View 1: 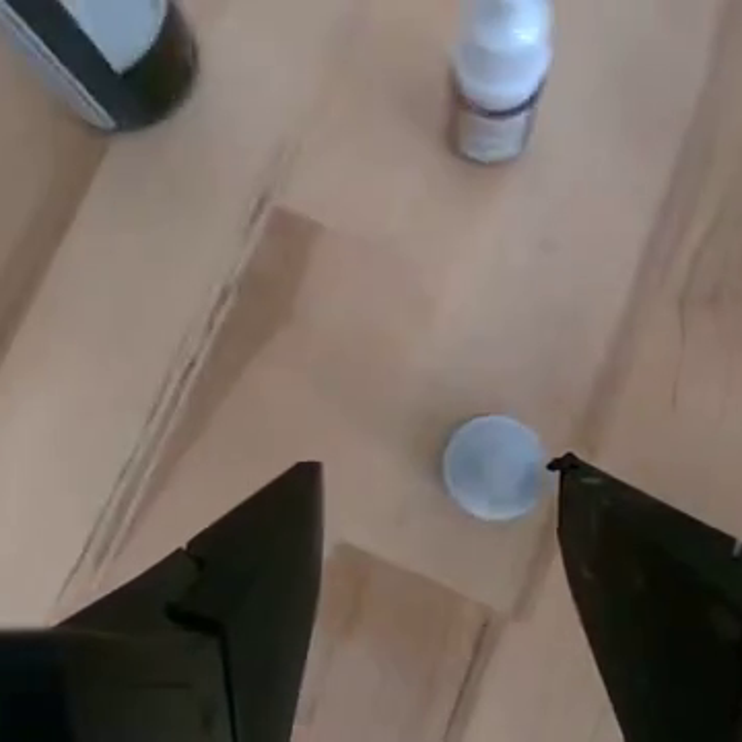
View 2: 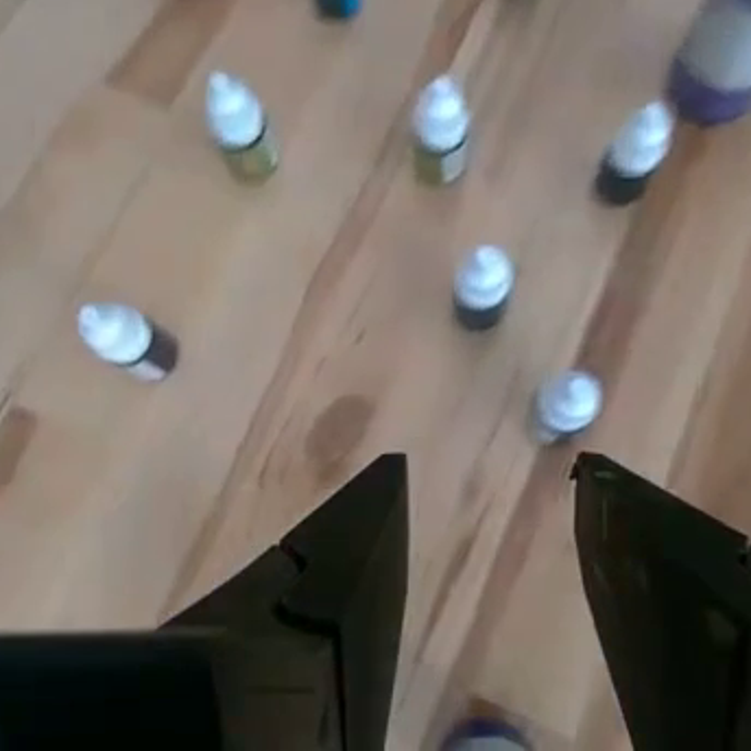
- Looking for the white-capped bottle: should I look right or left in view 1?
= right
